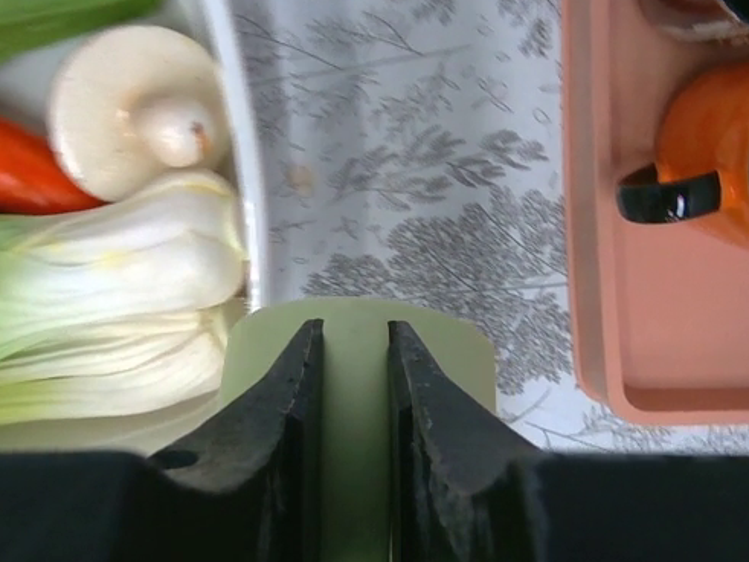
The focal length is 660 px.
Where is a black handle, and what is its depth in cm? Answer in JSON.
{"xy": [656, 200], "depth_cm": 23.8}
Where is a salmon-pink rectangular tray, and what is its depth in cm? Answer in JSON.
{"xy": [719, 336], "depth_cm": 31.9}
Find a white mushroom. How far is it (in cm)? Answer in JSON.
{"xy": [145, 124], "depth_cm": 25.5}
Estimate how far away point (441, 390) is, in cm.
10.0
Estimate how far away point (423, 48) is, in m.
0.32
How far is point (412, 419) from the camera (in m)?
0.09
